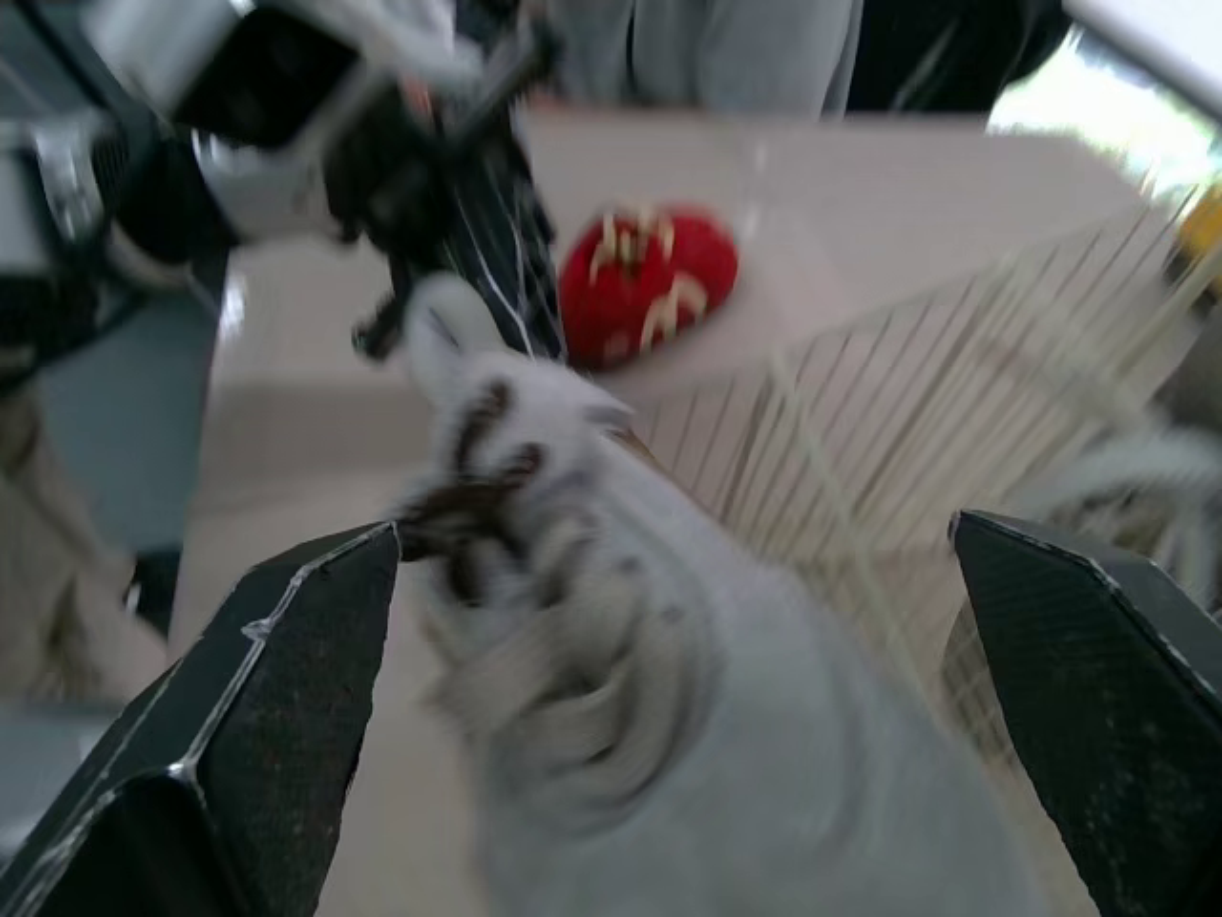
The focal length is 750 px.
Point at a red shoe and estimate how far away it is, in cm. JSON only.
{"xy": [646, 276], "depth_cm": 40.9}
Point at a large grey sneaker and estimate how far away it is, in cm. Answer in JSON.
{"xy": [694, 749], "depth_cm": 10.3}
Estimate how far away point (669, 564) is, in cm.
11.6
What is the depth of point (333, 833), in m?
0.079
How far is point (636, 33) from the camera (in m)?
0.771
